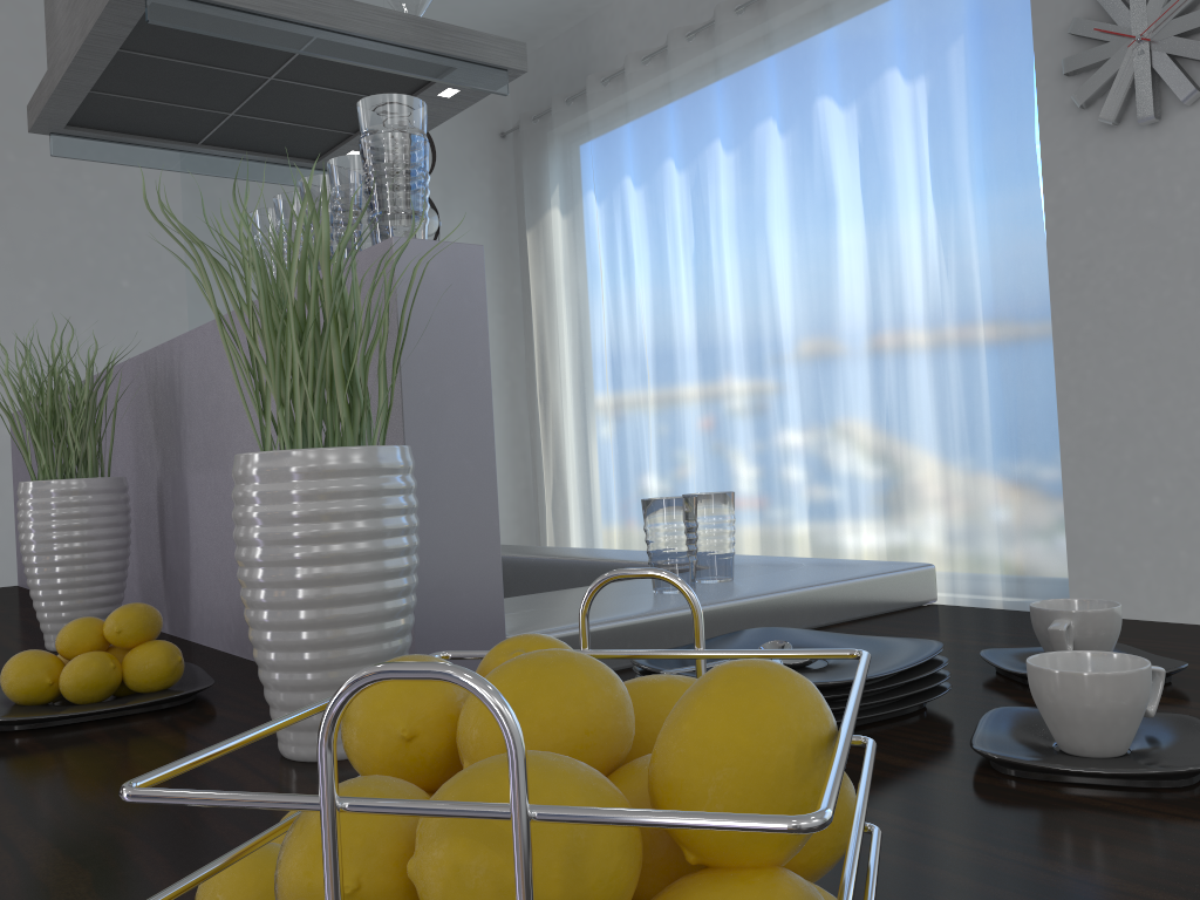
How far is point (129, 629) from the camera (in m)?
1.06
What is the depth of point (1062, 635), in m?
0.93
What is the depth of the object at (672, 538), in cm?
131.1
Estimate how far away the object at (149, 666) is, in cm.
106.8
